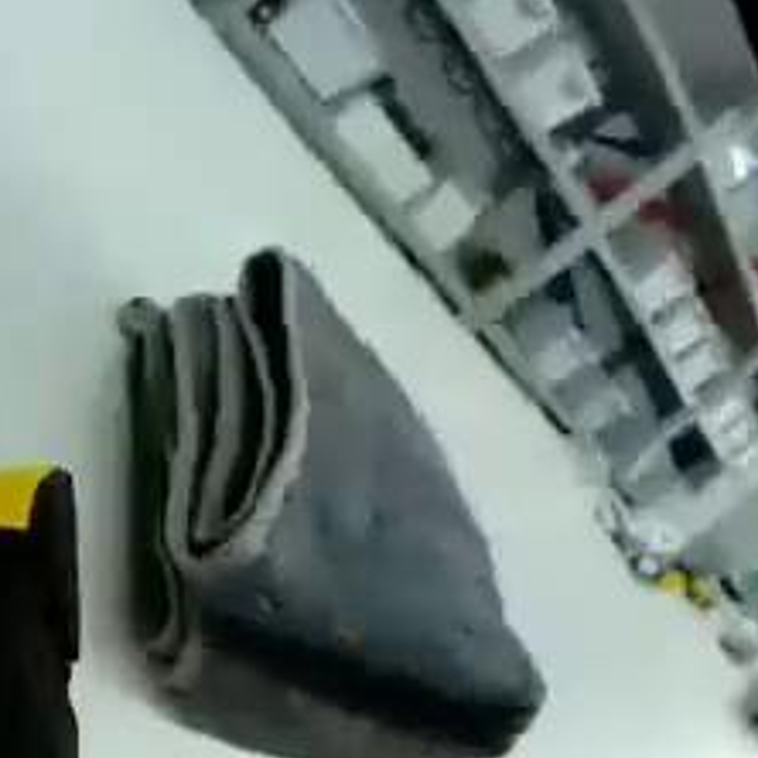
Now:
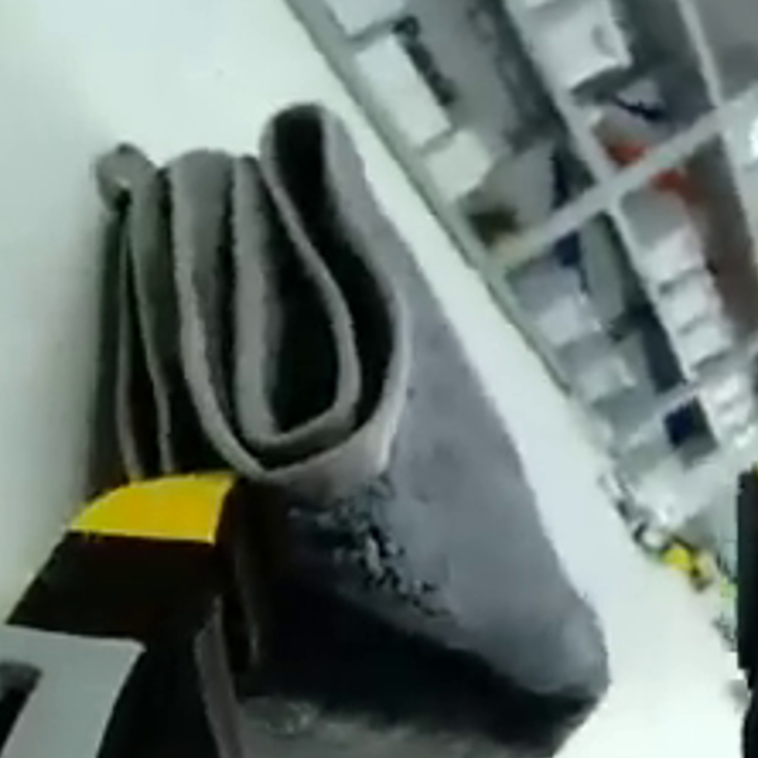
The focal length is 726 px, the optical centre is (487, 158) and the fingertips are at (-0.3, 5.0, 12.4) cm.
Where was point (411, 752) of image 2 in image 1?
[381, 748]
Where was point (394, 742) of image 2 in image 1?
[362, 739]
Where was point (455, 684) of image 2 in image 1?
[393, 692]
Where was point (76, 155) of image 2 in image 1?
[92, 298]
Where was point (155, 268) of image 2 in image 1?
[165, 402]
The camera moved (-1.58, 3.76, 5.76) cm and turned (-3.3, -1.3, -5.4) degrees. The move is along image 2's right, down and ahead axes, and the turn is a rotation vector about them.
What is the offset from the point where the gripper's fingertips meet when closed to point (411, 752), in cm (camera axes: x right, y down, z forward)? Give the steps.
In image 1: (381, 748)
Lens distortion: too large to triangulate
Estimated depth ≈ 13.9 cm
Right of the camera ≈ -1.9 cm
Down from the camera ≈ 15.3 cm
Offset = (right, down, depth) − fingertips = (-1.9, 15.3, 13.9) − (-0.3, 5.0, 12.4) = (-1.6, 10.3, 1.5) cm
Between the fingers? no
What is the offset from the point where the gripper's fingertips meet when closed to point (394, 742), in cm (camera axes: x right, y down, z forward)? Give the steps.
In image 1: (362, 739)
Lens distortion: too large to triangulate
Estimated depth ≈ 13.5 cm
Right of the camera ≈ -2.3 cm
Down from the camera ≈ 14.4 cm
Offset = (right, down, depth) − fingertips = (-2.3, 14.4, 13.5) − (-0.3, 5.0, 12.4) = (-2.0, 9.4, 1.1) cm
Between the fingers? no
